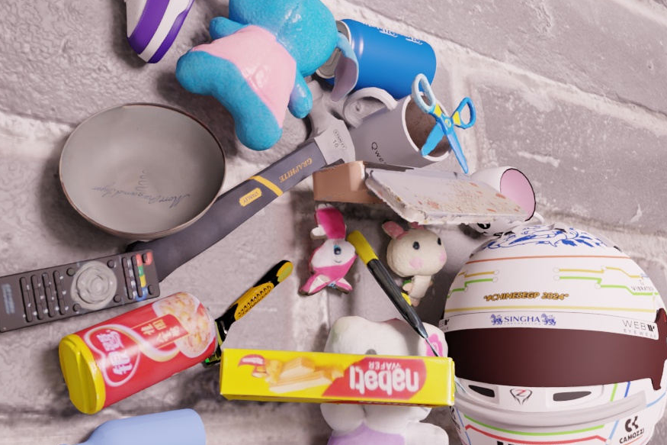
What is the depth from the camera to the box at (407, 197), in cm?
76.2
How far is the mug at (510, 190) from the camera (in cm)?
92.3
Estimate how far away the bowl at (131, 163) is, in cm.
64.2
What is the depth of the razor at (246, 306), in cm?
70.3
